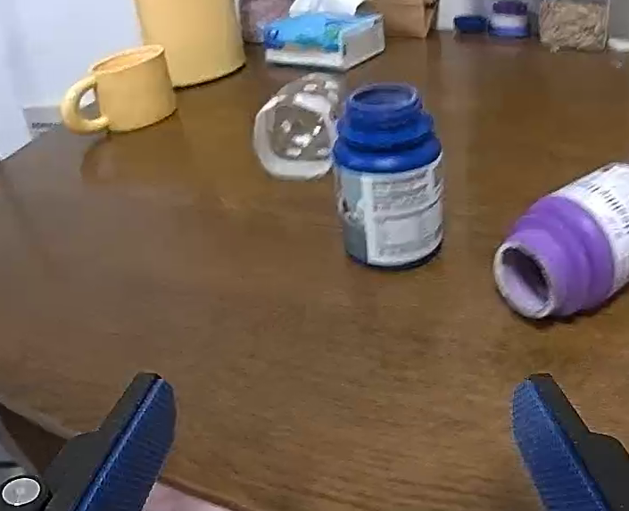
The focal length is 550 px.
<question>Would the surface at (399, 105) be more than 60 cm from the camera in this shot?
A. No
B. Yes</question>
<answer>A</answer>
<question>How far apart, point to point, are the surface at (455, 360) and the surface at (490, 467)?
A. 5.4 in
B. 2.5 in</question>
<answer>B</answer>
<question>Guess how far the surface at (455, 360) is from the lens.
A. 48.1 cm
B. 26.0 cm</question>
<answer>B</answer>
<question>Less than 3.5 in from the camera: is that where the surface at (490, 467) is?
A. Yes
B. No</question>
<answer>B</answer>
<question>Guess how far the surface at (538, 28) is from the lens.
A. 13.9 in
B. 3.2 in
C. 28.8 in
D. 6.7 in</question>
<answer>C</answer>
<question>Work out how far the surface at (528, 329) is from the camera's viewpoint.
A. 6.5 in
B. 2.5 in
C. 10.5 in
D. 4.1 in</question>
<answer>C</answer>
